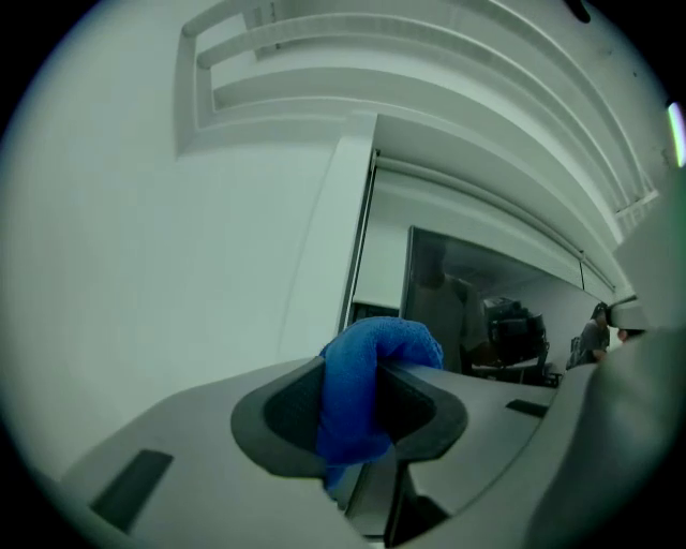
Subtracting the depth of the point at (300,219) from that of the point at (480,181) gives 20.7 cm.
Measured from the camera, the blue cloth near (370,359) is 9.2 cm away.
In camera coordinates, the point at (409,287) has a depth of 12.8 cm.
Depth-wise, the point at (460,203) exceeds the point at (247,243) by 24.1 cm.
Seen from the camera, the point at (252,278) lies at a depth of 33.0 cm.
